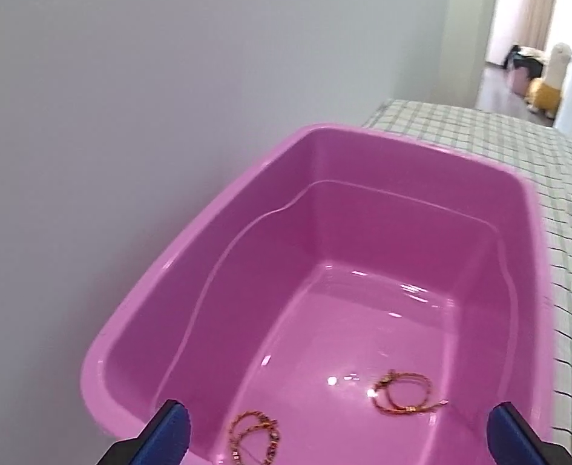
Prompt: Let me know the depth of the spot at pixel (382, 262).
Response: 45.2 cm

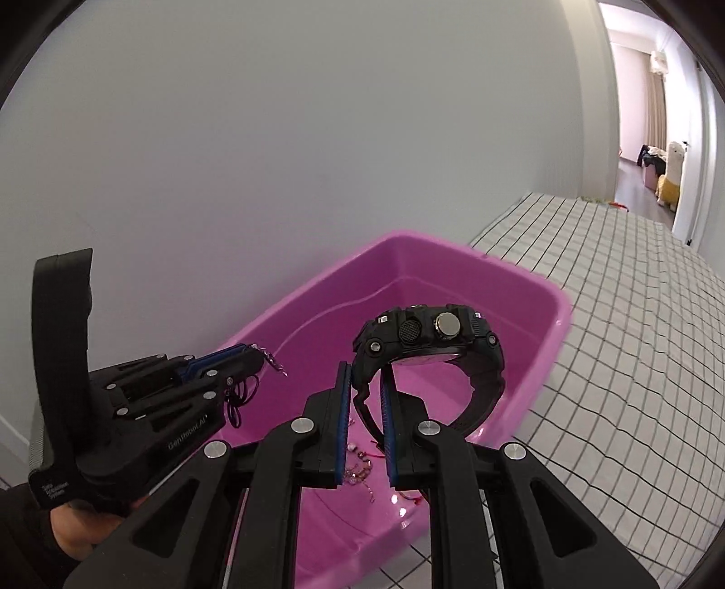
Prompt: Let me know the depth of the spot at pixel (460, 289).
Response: 33.3 cm

